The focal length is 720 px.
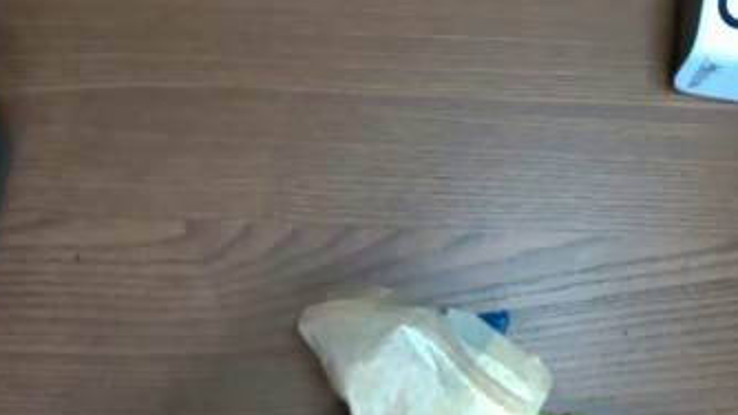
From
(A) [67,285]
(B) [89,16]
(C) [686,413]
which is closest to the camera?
(C) [686,413]

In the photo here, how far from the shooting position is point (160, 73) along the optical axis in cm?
50.3

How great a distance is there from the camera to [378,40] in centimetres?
50.1

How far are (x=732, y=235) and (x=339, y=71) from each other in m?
0.29

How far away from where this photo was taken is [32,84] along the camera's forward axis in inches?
19.91

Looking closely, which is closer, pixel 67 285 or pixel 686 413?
pixel 686 413

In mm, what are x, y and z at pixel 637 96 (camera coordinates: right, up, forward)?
(188, 79, 484)

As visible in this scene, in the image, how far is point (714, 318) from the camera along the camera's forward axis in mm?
449

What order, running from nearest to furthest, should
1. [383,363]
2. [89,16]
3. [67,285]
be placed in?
1. [383,363]
2. [67,285]
3. [89,16]

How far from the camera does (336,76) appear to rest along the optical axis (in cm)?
49.7

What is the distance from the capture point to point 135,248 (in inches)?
18.91

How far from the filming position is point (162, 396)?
0.46 m

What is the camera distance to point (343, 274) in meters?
0.47

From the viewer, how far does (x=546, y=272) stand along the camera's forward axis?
1.516 ft

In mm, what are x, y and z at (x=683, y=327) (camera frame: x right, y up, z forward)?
(209, -81, 449)

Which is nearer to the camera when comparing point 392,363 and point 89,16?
point 392,363

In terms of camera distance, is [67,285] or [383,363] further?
[67,285]

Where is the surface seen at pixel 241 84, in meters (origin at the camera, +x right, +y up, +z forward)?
(-0.081, 0.081, 0.499)

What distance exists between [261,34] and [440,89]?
0.12m

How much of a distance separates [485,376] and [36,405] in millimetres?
267

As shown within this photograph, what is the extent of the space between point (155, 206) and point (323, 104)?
12.4 centimetres

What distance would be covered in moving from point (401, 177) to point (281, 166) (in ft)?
0.25

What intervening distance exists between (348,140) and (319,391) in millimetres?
163
